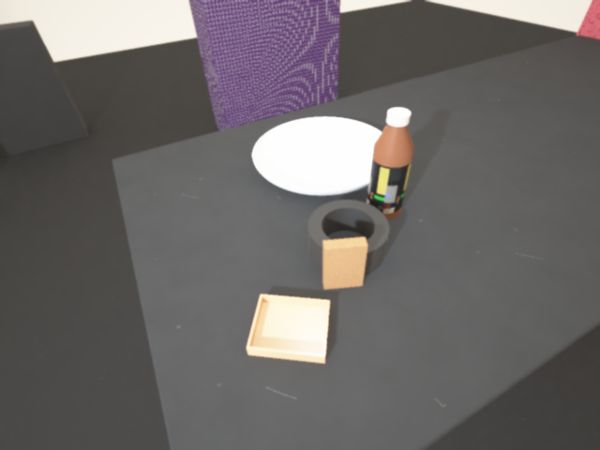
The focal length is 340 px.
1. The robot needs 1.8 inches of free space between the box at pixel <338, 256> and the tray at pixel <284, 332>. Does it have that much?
No
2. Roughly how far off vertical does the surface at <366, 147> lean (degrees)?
Approximately 65°
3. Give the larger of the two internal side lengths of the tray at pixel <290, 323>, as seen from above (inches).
Approximately 3.3 inches
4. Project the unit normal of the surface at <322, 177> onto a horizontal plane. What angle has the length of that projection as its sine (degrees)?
Approximately 0°
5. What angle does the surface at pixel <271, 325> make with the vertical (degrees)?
Approximately 90°
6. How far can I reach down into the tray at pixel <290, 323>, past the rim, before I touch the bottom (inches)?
Approximately 0.5 inches
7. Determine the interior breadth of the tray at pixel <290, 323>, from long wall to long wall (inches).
Approximately 2.7 inches
